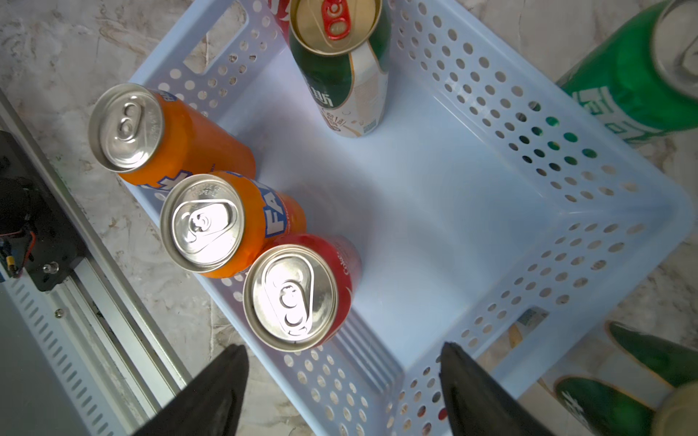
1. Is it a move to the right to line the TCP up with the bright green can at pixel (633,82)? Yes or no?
yes
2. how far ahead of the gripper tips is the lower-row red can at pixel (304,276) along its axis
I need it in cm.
4.6
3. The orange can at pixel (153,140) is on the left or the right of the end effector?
left
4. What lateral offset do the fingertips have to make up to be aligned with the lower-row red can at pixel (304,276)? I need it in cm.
left: 2.3
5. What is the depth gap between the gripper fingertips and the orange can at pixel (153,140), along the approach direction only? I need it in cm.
9.5
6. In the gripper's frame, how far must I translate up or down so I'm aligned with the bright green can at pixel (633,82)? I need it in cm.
up: 8.9
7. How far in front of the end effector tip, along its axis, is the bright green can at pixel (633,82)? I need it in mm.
81
